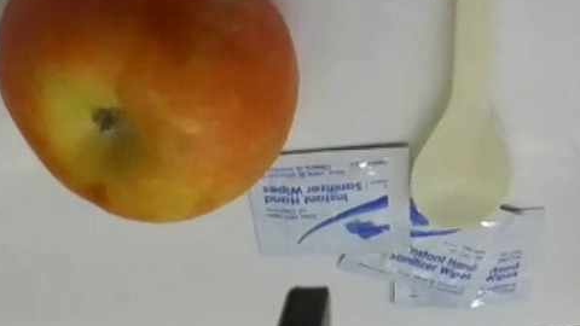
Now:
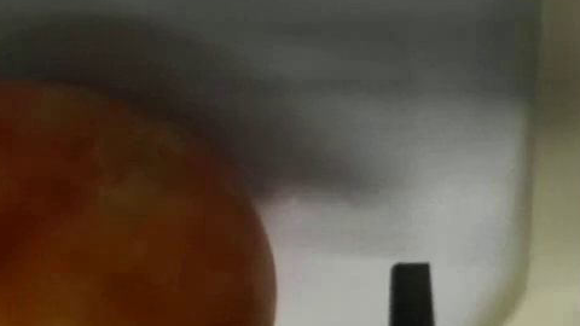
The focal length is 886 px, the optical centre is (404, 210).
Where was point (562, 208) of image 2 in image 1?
[474, 38]
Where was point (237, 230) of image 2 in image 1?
[281, 30]
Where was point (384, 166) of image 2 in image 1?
[362, 7]
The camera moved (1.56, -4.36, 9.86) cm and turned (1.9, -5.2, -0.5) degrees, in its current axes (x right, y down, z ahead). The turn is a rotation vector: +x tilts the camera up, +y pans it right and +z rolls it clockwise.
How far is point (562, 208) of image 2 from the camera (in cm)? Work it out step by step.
Same point in image 1: (474, 38)
Lens distortion: small
Without the rotation = (474, 38) rotated by (-1.9, 5.2, 0.5) degrees = (556, 68)
Disparity in y = 68 − 208 = -140 px
Pixels from centre = 68 − 210 = -142 px
Depth = (focal length × move down − pixels from centre × move ahead) ÷ disparity = (886 × (-4.36) − (-142) × 9.86) ÷ (-140) = (-3862.96 − (-1400.12)) ÷ (-140) = -2462.84 ÷ (-140) = 17.6 cm
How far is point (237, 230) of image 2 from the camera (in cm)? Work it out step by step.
Same point in image 1: (281, 30)
Lens distortion: small
Without the rotation = (281, 30) rotated by (-1.9, 5.2, 0.5) degrees = (364, 61)
Disparity in y = 61 − 230 = -169 px
Pixels from centre = 61 − 210 = -149 px
Depth = (focal length × move down − pixels from centre × move ahead) ÷ disparity = (886 × (-4.36) − (-149) × 9.86) ÷ (-169) = (-3862.96 − (-1469.14)) ÷ (-169) = -2393.82 ÷ (-169) = 14.2 cm
